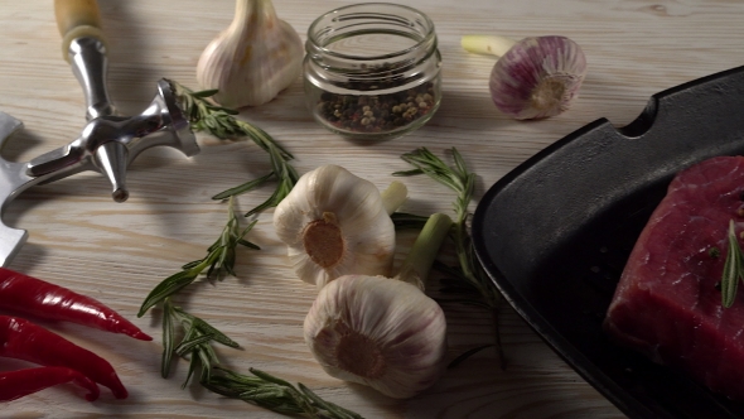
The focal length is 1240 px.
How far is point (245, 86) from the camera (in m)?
0.66
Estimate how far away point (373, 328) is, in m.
0.49
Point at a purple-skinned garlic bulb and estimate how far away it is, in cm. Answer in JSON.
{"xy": [532, 73], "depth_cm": 63.1}
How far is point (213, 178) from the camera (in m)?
0.63
